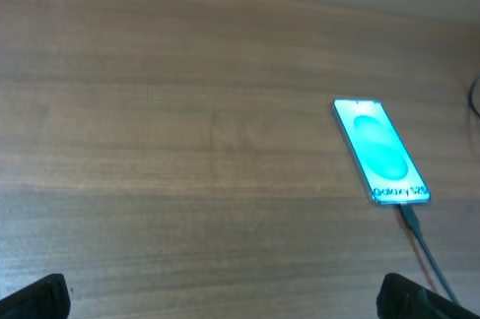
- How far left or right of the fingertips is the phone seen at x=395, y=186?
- 17.9 centimetres to the right
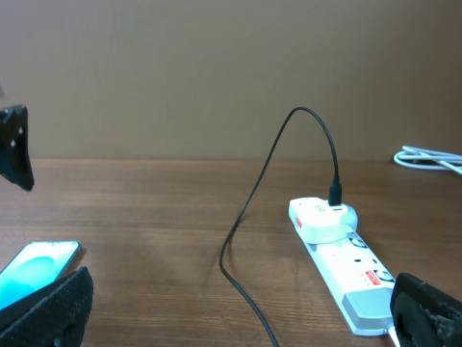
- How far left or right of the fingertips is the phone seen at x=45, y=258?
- 23.2 centimetres to the left
